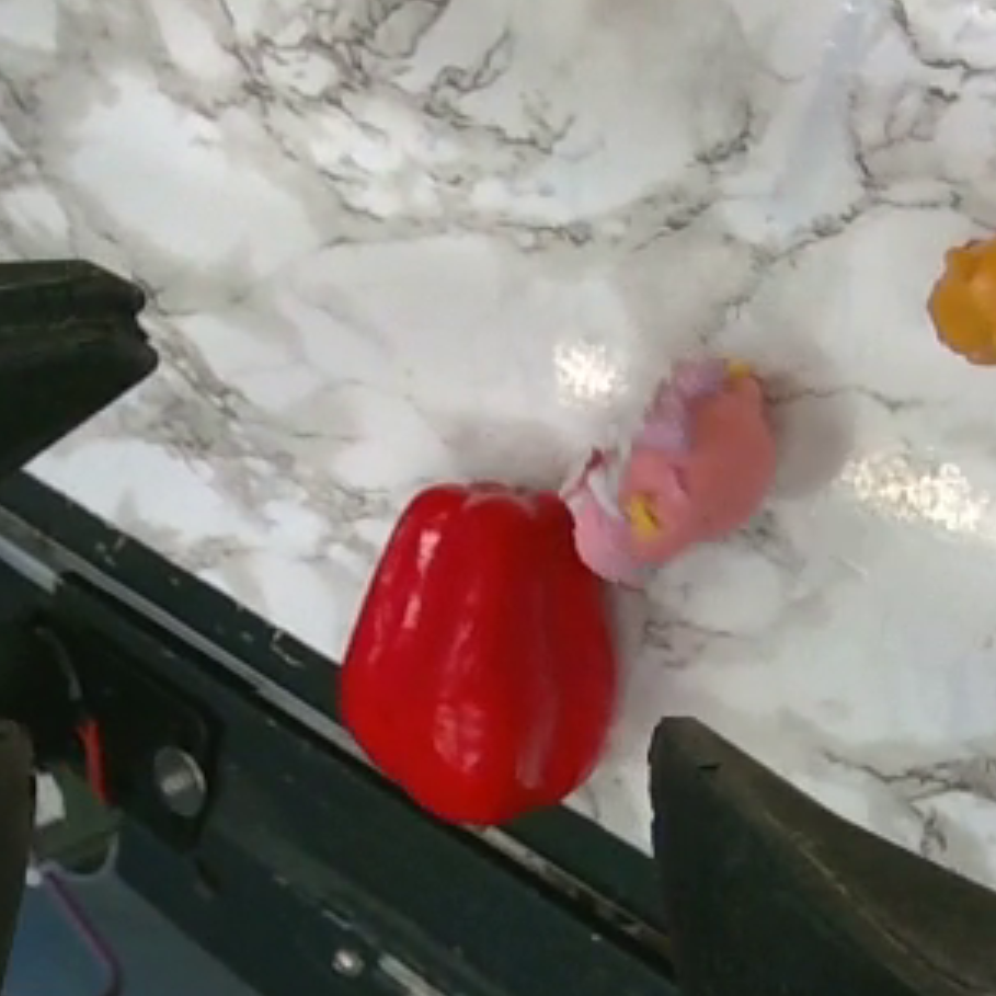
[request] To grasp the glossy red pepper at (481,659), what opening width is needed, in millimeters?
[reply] 77 mm
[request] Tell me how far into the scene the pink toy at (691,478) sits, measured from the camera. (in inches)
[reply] 12.2 in
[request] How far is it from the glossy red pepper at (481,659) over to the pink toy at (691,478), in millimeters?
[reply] 76 mm
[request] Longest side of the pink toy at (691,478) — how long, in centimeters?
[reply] 6.2 cm
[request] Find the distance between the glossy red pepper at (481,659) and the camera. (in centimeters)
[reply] 34.7 cm
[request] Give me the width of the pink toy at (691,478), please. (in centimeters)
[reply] 3.3 cm
